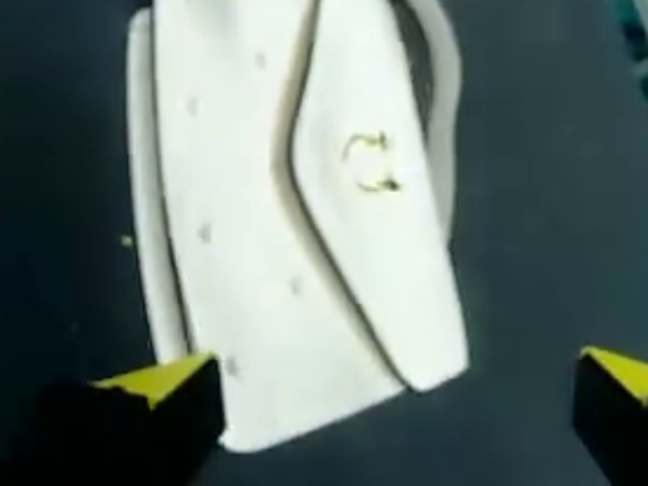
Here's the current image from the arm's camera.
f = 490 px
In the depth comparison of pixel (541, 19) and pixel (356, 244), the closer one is pixel (356, 244).
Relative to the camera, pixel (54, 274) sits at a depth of 19.1 centimeters.
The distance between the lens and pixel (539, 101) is 36.0 centimeters.
